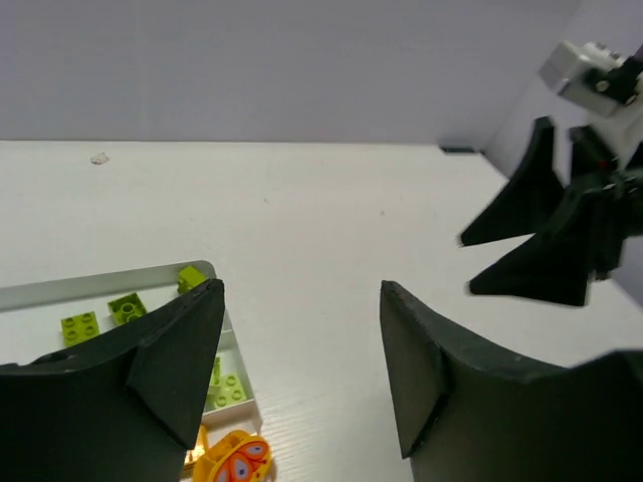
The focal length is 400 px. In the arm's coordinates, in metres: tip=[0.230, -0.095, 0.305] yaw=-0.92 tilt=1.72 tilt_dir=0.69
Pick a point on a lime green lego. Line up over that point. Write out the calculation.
Lime green lego: pixel (78, 328)
Spot straight below the gripper: below the image
Offset right in the image ≈ -0.171 m
Offset up in the image ≈ 0.139 m
Image right, in the arm's axes = (cos(yaw), sin(yaw)) = (cos(-0.92), sin(-0.92)) = (0.606, -0.796)
Image up, in the arm's axes = (-sin(yaw), cos(yaw)) = (0.796, 0.606)
Move = offset right * image right + offset up * image up = -0.171 * (0.606, -0.796) + 0.139 * (0.796, 0.606) = (0.007, 0.220) m
New position = tip + move = (0.230, -0.095) + (0.007, 0.220) = (0.237, 0.125) m
Distance to move = sqrt(0.007^2 + 0.220^2) = 0.220 m
Lined up already (within 0.02 m)? 0.220 >= 0.02, so no
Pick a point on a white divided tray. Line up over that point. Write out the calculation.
White divided tray: pixel (34, 308)
Spot straight below the gripper: below the image
Offset right in the image ≈ -0.230 m
Offset up in the image ≈ 0.166 m
Image right, in the arm's axes = (cos(yaw), sin(yaw)) = (cos(-0.92), sin(-0.92)) = (0.606, -0.796)
Image up, in the arm's axes = (-sin(yaw), cos(yaw)) = (0.796, 0.606)
Move = offset right * image right + offset up * image up = -0.230 * (0.606, -0.796) + 0.166 * (0.796, 0.606) = (-0.007, 0.284) m
New position = tip + move = (0.230, -0.095) + (-0.007, 0.284) = (0.223, 0.189) m
Distance to move = sqrt((-0.007)^2 + 0.284^2) = 0.284 m
Lined up already (within 0.02 m)? 0.284 >= 0.02, so no
